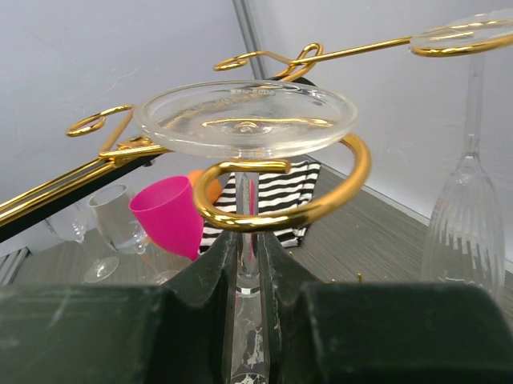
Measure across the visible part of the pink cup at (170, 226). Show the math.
True size ≈ 10.8 cm
Edges: (156, 183), (180, 255)
Apparent size = √((180 − 156)² + (255 − 183)²) = 76 px
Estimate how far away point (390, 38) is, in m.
0.401
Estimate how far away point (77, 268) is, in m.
0.633
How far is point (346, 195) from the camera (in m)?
0.079
